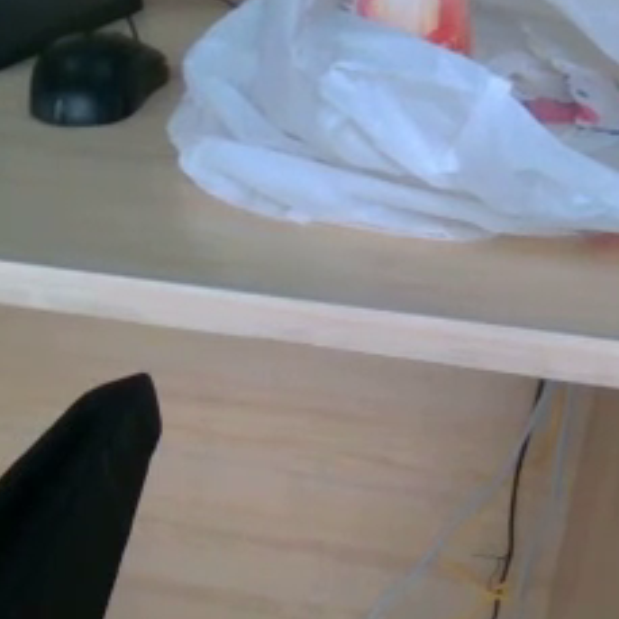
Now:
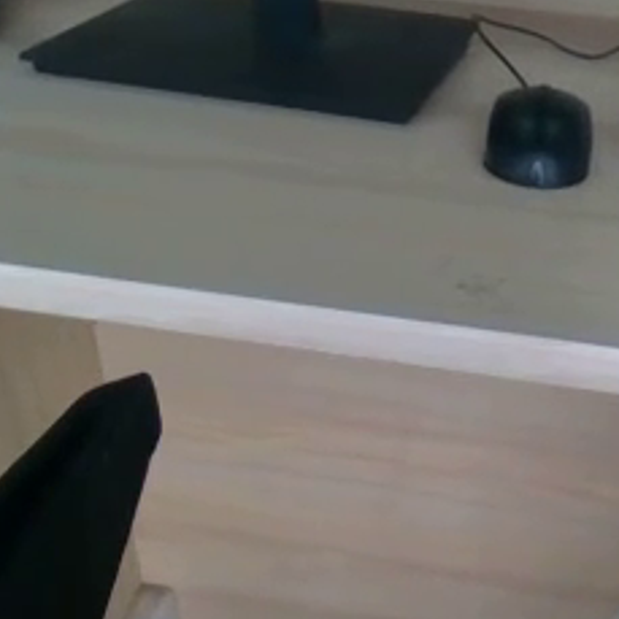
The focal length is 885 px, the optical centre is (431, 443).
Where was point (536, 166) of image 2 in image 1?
[65, 105]
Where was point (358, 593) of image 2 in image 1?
[184, 559]
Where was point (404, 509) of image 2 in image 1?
[211, 475]
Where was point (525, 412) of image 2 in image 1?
[306, 377]
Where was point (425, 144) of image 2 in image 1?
out of view
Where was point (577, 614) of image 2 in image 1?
[391, 582]
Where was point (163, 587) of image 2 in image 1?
out of view
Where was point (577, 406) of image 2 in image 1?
[355, 371]
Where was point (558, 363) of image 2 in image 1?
out of view
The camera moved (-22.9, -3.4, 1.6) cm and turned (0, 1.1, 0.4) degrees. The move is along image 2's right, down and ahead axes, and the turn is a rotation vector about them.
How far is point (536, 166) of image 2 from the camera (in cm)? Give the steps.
In image 1: (65, 105)
Lens distortion: small
Without the rotation = (65, 105) rotated by (0, -1.1, -0.4) degrees = (43, 105)
Disparity in x = 43 - 536 = -493 px
Pixels from centre = 43 - 431 = -388 px
Depth = (focal length * move right - pixels from centre * move ahead) / disparity = (885 * (-22.9) - (-388) * 1.6) / (-493) = (-20266.5 - (-620.8)) / (-493) = -19645.7 / (-493) = 39.8 cm
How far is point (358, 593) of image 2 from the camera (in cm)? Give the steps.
In image 1: (184, 559)
Lens distortion: small
Without the rotation = (184, 559) rotated by (0, -1.1, -0.4) degrees = (166, 561)
Disparity in x = 166 - 358 = -192 px
Pixels from centre = 166 - 431 = -265 px
Depth = (focal length * move right - pixels from centre * move ahead) / disparity = (885 * (-22.9) - (-265) * 1.6) / (-192) = (-20266.5 - (-424)) / (-192) = -19842.5 / (-192) = 103.3 cm
